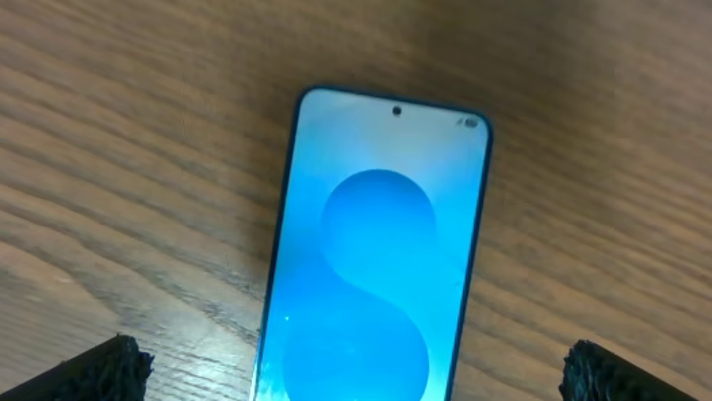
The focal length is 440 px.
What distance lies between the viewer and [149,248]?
6.57 inches

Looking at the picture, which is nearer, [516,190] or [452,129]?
[452,129]

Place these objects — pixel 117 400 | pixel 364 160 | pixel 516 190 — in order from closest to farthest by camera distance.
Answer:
pixel 117 400
pixel 364 160
pixel 516 190

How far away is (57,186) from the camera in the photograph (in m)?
0.164

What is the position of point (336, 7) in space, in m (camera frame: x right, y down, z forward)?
(-0.008, -0.074, 0.170)

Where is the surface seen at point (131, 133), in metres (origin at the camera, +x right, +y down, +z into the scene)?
(-0.085, -0.025, 0.166)

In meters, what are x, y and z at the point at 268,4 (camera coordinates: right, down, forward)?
(-0.033, -0.075, 0.169)

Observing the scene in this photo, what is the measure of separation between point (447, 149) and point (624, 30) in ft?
0.318

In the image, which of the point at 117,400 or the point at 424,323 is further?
the point at 424,323

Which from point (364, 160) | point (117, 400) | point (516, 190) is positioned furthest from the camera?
point (516, 190)

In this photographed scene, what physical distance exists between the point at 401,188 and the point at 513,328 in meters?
0.078

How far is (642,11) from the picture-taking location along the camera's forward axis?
179mm

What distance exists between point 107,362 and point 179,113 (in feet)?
0.350

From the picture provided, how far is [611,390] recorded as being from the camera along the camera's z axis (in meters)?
0.081

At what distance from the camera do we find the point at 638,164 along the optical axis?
0.180 metres

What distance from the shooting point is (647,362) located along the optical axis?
181 mm

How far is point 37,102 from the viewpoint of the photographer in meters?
0.163

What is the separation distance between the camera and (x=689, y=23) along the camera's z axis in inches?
7.09

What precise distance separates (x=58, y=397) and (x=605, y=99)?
0.199 meters

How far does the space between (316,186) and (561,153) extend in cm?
10.1

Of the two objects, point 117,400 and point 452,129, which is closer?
point 117,400

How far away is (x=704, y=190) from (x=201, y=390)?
0.726 feet

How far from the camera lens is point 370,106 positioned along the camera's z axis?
153 millimetres
